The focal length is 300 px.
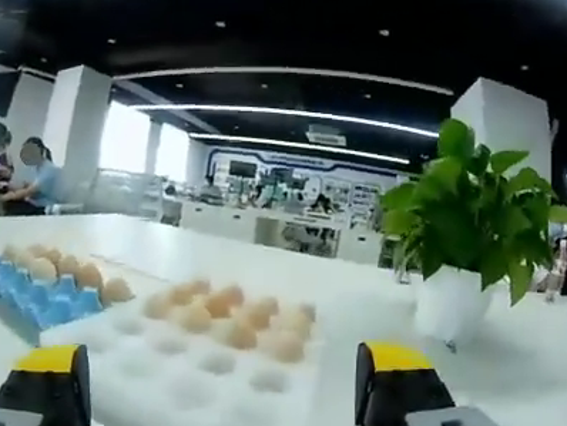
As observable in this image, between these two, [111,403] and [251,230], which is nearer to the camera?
[111,403]

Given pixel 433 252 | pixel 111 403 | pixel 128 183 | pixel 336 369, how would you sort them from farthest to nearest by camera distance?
pixel 128 183 → pixel 433 252 → pixel 336 369 → pixel 111 403

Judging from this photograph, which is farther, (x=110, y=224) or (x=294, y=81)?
(x=294, y=81)

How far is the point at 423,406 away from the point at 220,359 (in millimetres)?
221

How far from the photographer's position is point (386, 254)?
2.645 metres

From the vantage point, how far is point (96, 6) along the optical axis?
2.116 meters

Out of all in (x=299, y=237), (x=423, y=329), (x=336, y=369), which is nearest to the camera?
(x=336, y=369)

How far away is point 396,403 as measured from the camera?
72 mm

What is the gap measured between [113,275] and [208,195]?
284.2cm

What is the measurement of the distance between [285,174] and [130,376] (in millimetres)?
5414

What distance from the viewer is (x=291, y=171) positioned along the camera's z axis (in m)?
5.523

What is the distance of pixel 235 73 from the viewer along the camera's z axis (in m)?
3.959

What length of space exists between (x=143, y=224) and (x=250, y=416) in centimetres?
103.2

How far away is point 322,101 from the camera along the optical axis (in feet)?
15.362

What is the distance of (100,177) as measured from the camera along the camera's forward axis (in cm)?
197.1

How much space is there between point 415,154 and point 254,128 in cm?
326.0

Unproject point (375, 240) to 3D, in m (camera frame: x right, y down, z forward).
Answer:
(0.843, 0.243, 2.649)

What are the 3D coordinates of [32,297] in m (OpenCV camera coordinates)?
(-0.275, 0.100, 0.240)

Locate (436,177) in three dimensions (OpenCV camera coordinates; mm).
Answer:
(224, -49, 394)

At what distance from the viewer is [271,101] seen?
196.02 inches

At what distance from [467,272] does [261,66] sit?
393.2cm

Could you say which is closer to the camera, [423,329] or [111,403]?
[111,403]

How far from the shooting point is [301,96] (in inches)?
180.51
